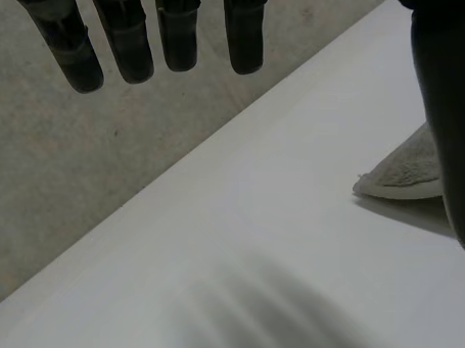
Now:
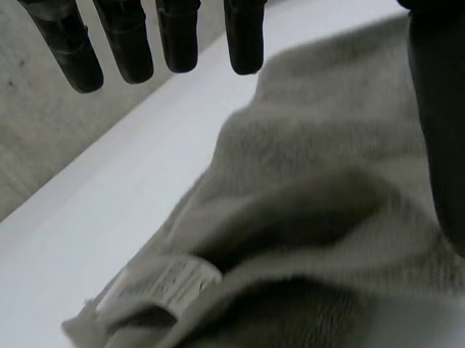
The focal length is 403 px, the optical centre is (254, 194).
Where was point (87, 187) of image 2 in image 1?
[307, 100]
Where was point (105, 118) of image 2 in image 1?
[312, 44]
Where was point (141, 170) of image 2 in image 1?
[369, 85]
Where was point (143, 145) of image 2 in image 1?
[363, 65]
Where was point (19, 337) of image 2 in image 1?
[280, 204]
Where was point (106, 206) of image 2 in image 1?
[337, 113]
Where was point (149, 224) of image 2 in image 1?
[398, 125]
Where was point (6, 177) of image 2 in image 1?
[228, 89]
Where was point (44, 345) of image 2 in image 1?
[310, 210]
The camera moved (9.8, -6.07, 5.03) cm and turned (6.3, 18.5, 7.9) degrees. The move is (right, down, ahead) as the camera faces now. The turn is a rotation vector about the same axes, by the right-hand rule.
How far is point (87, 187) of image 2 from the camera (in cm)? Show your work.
In image 1: (307, 100)
Lens distortion: small
Without the rotation = (307, 100) rotated by (-6.3, -18.5, -7.9) degrees = (166, 148)
Parallax in x = 166 - 87 = 79 px
Pixels from centre = 166 - 254 = -88 px
Depth = (focal length * move right - pixels from centre * move ahead) / parallax = (403 * 9.8 - (-88) * 5.03) / 79 = (3949.4 - (-442.64)) / 79 = 4392.04 / 79 = 55.6 cm
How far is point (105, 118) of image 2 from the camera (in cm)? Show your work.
In image 1: (312, 44)
Lens distortion: small
Without the rotation = (312, 44) rotated by (-6.3, -18.5, -7.9) degrees = (163, 94)
Parallax in x = 163 - 105 = 58 px
Pixels from centre = 163 - 254 = -91 px
Depth = (focal length * move right - pixels from centre * move ahead) / parallax = (403 * 9.8 - (-91) * 5.03) / 58 = (3949.4 - (-457.73)) / 58 = 4407.13 / 58 = 76.0 cm
